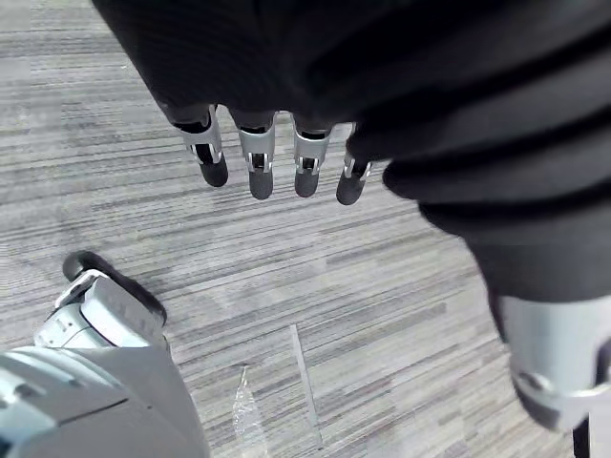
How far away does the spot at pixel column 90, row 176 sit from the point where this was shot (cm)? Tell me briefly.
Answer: Around 49.2 cm.
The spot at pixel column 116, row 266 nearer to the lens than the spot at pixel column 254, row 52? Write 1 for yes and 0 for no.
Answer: 0
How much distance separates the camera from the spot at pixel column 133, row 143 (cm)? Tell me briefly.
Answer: It's about 51.7 cm away.
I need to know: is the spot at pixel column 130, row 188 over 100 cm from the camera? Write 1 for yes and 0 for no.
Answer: 0
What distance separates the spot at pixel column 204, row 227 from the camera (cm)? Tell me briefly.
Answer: Roughly 56.0 cm.
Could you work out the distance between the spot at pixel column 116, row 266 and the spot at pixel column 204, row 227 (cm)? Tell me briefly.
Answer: Looks like 16.0 cm.
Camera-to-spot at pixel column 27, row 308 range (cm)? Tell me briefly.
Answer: It's roughly 45.4 cm from the lens.
